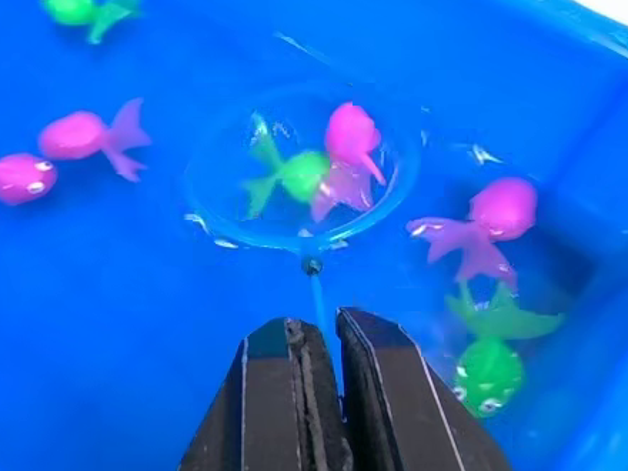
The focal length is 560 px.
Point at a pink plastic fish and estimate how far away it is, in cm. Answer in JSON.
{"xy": [79, 134], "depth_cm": 19.6}
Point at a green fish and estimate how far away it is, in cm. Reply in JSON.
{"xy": [70, 3], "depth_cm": 21.7}
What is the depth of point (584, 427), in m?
0.103
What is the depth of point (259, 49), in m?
0.210
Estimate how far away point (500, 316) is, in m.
0.164
